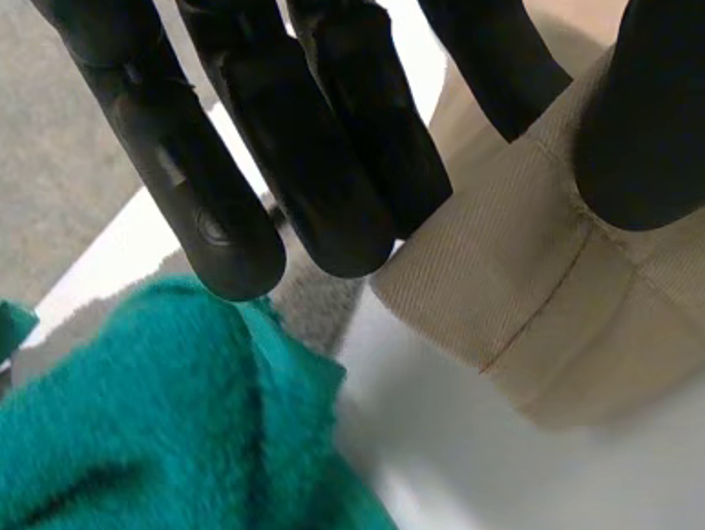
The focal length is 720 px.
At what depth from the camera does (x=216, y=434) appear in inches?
5.72

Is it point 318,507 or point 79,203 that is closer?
point 318,507

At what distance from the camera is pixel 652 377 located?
0.433 ft

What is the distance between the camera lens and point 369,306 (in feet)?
0.709

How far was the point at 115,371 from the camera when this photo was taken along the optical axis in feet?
0.495

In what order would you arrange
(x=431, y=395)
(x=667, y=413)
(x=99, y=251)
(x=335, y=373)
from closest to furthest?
(x=667, y=413) → (x=335, y=373) → (x=431, y=395) → (x=99, y=251)

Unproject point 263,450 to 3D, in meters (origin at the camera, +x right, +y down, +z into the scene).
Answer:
(-0.018, 0.038, 0.149)

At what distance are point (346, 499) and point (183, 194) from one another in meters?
0.083

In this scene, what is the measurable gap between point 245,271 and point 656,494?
0.266ft

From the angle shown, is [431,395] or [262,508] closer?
[262,508]

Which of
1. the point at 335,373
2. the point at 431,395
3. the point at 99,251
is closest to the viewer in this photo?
the point at 335,373

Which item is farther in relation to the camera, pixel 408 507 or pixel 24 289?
pixel 24 289

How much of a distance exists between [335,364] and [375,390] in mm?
41

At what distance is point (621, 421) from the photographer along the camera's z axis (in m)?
0.135

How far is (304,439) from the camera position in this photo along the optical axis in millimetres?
149

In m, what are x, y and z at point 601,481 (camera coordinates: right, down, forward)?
(0.047, 0.041, 0.130)

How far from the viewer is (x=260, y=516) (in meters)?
0.147

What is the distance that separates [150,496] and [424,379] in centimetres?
7.0

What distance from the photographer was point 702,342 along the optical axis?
0.128m

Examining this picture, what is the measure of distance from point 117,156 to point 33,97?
0.222 feet

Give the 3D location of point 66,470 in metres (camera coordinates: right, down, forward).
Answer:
(-0.060, 0.043, 0.155)

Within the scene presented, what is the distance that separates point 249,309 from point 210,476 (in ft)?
0.113

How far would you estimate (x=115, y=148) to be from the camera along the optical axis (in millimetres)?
562
